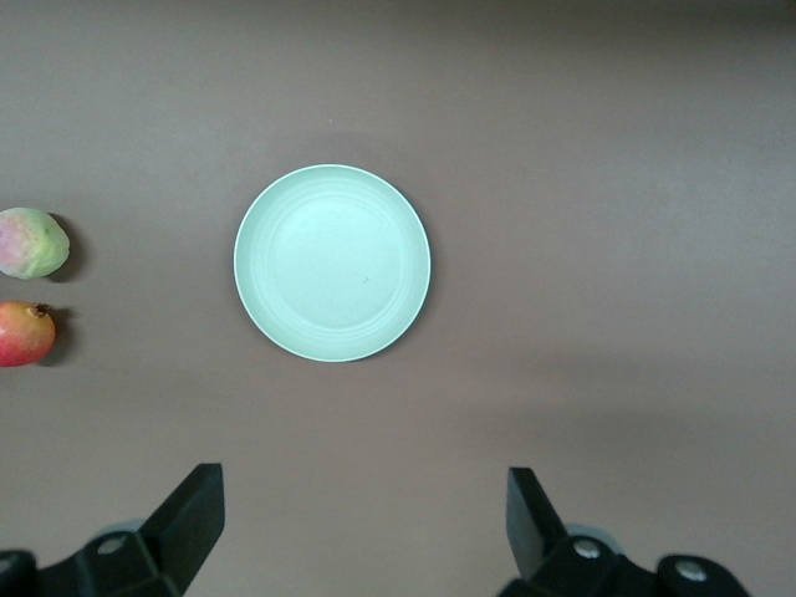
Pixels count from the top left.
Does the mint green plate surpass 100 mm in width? yes
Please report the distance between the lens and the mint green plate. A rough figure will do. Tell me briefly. Roughly 574 mm from the viewpoint.
